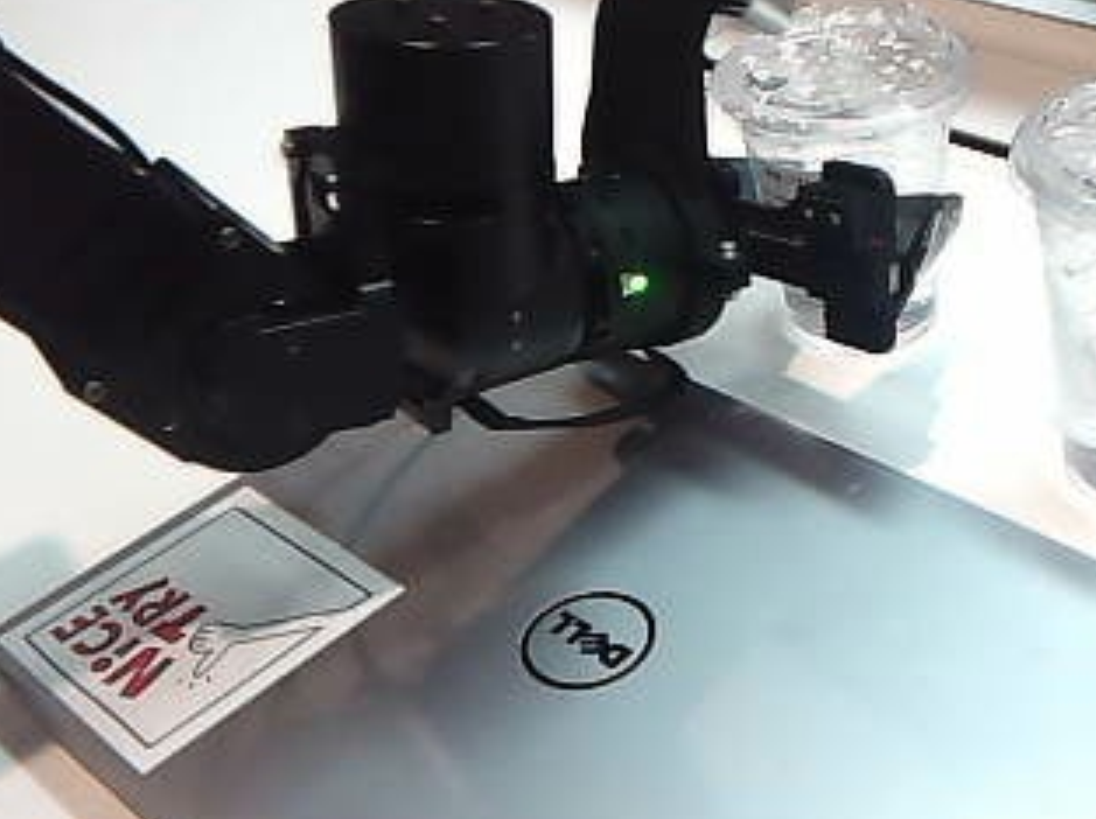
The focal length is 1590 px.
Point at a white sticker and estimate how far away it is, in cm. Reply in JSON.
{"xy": [190, 624], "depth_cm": 49.8}
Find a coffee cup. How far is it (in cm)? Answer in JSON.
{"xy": [838, 141], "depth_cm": 55.2}
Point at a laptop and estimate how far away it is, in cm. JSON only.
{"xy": [695, 740], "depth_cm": 43.8}
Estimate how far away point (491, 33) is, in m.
0.42
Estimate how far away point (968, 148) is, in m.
0.74
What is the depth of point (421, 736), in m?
0.45
